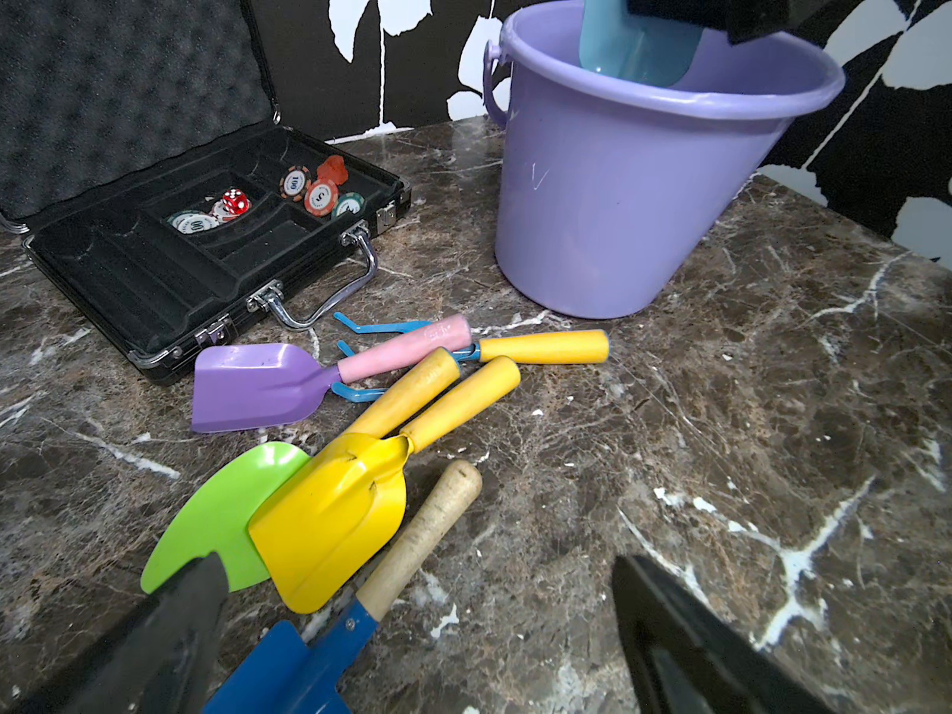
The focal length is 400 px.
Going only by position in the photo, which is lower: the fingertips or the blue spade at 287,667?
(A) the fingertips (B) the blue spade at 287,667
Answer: B
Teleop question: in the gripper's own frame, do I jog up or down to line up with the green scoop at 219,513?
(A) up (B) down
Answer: B
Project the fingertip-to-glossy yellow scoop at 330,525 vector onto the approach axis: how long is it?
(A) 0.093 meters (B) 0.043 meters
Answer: A
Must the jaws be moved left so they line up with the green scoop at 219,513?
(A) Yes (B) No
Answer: A
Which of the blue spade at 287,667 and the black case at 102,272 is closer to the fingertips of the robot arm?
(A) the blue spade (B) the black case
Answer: A
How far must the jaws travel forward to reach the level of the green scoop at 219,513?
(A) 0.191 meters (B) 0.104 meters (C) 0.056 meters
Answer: B
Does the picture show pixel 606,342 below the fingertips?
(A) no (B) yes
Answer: A
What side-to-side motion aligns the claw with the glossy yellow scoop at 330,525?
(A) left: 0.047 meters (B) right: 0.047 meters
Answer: A
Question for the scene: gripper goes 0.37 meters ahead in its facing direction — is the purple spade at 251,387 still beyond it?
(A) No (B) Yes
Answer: A
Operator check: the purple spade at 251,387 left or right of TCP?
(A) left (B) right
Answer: A
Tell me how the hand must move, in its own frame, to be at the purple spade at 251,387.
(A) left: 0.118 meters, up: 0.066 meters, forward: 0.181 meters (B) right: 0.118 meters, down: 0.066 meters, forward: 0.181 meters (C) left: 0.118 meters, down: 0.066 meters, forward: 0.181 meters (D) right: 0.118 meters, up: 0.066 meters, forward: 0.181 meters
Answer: C
